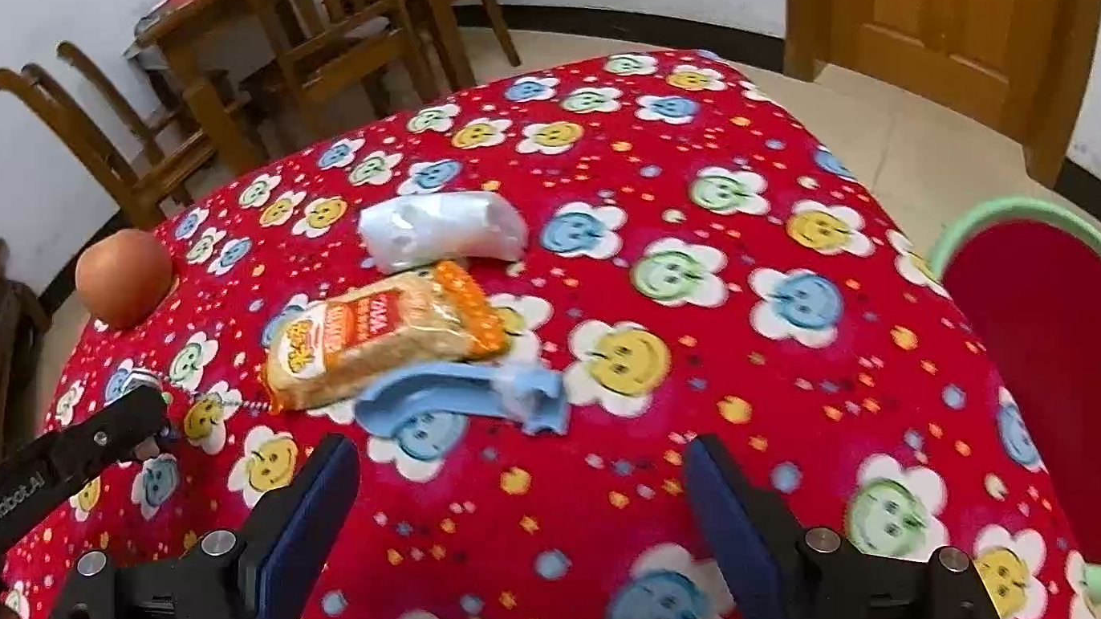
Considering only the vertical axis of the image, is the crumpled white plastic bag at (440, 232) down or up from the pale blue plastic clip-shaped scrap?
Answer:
up
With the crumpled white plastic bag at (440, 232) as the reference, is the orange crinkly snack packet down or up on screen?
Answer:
down
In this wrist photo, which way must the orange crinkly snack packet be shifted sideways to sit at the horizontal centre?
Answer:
right
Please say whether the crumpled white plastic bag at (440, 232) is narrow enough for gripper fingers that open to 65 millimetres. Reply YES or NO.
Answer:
YES
